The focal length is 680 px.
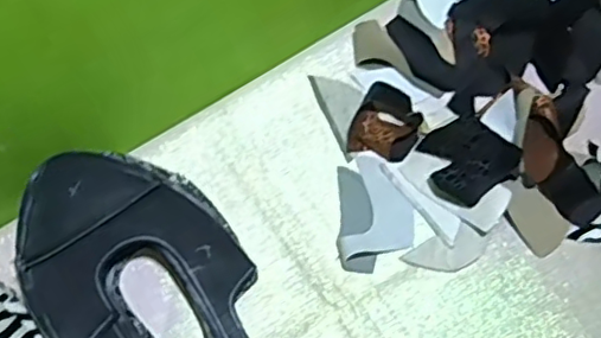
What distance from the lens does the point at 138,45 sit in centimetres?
63.6

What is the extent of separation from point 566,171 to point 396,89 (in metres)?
0.21

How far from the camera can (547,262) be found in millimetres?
680

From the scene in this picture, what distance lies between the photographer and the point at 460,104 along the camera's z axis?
74.2 cm

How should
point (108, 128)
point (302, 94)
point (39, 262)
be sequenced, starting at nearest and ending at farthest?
point (39, 262) → point (108, 128) → point (302, 94)

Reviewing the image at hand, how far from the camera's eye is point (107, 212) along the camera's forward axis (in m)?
0.65

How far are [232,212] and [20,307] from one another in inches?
8.69

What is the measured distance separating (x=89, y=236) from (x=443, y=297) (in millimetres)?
344

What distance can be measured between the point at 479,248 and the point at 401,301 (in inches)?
3.79

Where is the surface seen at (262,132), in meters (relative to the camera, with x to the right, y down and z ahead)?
(-0.039, -0.038, 0.767)

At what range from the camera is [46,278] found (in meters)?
0.63

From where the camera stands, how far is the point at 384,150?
730 millimetres

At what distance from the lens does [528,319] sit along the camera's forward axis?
2.162ft

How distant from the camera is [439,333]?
65.9cm

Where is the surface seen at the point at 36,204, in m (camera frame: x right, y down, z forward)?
(-0.237, 0.035, 0.643)

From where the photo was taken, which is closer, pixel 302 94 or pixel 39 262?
pixel 39 262

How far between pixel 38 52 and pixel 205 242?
221 millimetres

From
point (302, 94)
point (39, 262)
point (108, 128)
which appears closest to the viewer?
point (39, 262)

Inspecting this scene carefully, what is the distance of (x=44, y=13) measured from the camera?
0.56 meters

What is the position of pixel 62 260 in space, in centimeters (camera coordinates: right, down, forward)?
(-21.2, 8.5, 63.2)

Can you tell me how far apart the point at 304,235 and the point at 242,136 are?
0.13m

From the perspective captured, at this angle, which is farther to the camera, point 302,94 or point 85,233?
point 302,94
